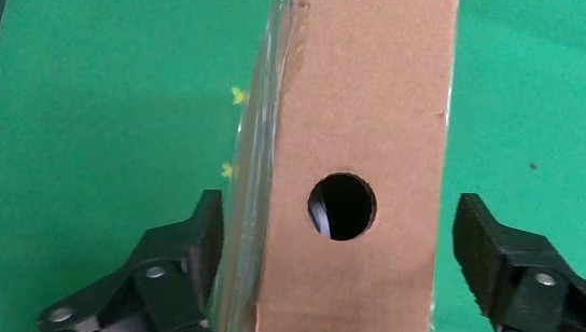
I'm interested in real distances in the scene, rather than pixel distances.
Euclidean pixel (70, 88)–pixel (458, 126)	32.8 cm
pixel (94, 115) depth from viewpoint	38.4 cm
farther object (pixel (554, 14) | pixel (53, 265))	pixel (554, 14)
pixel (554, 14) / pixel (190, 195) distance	37.4 cm
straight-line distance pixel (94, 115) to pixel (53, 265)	12.1 cm
